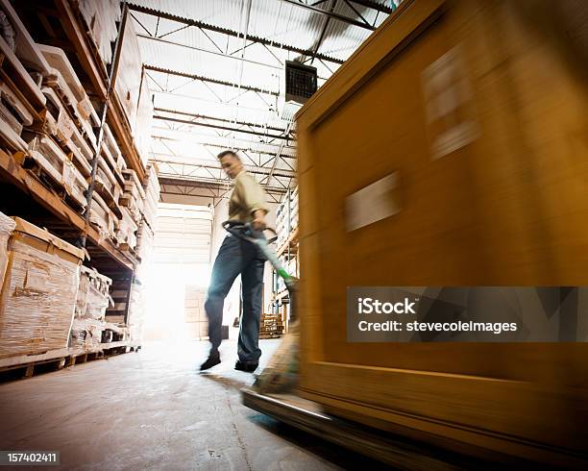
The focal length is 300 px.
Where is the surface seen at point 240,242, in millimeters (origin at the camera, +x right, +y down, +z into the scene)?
(-437, 59, 2498)

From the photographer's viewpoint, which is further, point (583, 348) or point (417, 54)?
point (417, 54)

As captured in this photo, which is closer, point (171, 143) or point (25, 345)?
point (25, 345)

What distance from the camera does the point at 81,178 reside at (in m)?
2.82

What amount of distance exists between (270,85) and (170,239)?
765 cm

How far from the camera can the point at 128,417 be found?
117 centimetres

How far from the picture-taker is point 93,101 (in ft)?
11.2

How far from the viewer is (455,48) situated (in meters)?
0.72

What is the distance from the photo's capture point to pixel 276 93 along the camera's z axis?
8945 millimetres

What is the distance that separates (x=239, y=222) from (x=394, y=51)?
183 cm

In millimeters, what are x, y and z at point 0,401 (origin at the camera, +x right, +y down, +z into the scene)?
(-1391, 786, 1444)

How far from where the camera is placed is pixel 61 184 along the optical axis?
2.46 m

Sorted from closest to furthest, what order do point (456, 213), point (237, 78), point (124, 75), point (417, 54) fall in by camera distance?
1. point (456, 213)
2. point (417, 54)
3. point (124, 75)
4. point (237, 78)

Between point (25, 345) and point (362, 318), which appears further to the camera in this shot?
point (25, 345)

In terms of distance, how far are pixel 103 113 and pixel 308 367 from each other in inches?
142

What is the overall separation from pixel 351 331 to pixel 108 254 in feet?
12.7

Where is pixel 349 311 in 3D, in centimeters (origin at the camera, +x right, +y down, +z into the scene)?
(17, 23, 92)

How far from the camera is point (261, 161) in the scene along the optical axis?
521 inches

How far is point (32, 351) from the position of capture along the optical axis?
2062mm

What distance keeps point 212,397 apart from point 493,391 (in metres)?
1.30

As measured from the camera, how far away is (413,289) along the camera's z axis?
0.77 metres

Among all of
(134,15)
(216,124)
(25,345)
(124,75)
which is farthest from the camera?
(216,124)

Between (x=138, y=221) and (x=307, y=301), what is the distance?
4.73m
